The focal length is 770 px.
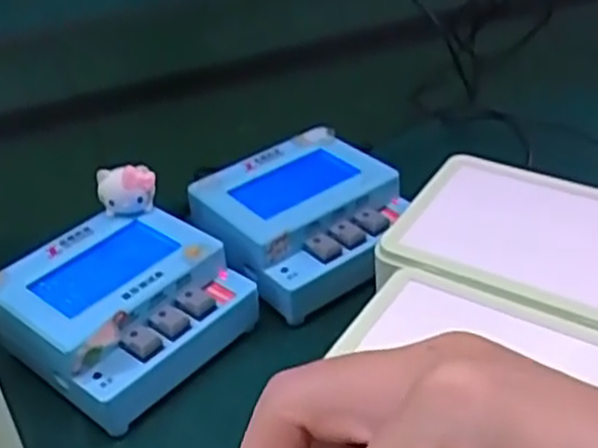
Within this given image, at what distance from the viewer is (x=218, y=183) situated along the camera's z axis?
44.8cm

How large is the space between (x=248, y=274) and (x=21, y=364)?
0.13 m

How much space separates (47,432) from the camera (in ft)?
1.16

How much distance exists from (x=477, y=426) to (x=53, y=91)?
0.67 meters

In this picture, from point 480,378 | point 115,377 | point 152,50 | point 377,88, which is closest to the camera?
point 480,378

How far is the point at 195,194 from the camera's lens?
441 millimetres

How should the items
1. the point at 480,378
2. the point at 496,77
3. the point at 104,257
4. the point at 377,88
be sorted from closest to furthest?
the point at 480,378 < the point at 104,257 < the point at 377,88 < the point at 496,77

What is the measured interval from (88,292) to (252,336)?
0.09 metres

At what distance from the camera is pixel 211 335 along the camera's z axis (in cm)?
38.3

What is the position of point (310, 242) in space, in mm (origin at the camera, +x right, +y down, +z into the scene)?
(6, 10, 413)

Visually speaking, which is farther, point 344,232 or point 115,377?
point 344,232

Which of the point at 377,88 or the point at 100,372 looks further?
the point at 377,88

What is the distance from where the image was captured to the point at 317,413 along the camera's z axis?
17.9 cm

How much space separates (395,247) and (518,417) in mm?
220

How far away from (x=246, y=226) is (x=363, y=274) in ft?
0.23

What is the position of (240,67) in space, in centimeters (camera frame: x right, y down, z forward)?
(-5.8, -15.4, 75.0)

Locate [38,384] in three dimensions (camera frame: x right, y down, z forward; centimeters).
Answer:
(-12.9, 8.0, 37.9)

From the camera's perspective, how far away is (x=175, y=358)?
14.55 inches

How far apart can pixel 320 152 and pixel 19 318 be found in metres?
0.20

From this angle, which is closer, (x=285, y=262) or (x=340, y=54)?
(x=285, y=262)

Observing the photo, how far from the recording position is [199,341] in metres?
0.38

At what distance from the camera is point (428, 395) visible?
15.9 cm

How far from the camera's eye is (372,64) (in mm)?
728
